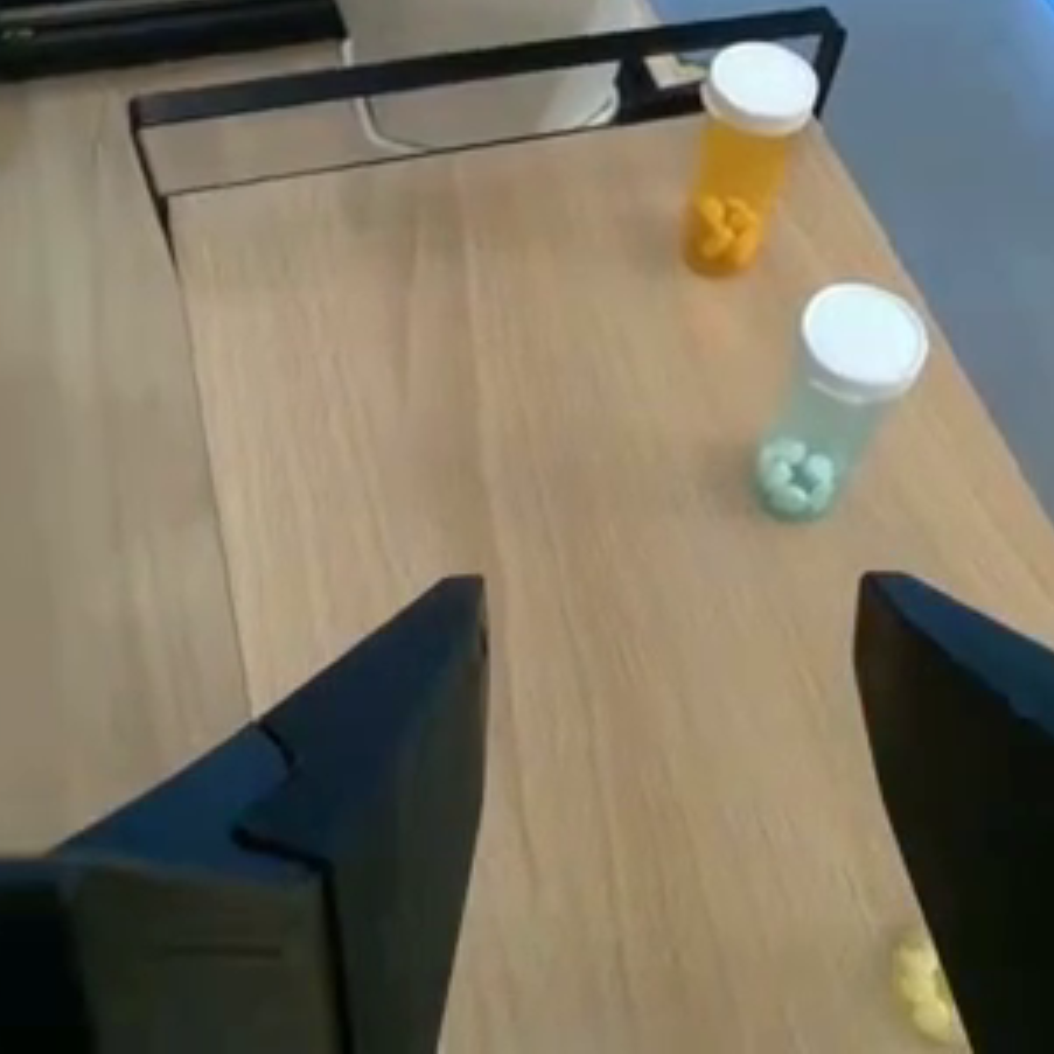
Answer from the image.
In terms of width, is the white cap seen at <758, 89> larger than 1 centimeter?
yes

Please state how far the bottle seen at <859, 365> has to travel left/right, up/down and forward/back, in directions relative to the camera, to get to the white cap seen at <758, 89>.
1.3 centimeters to the left, then 6.8 centimeters up, then 4.6 centimeters forward

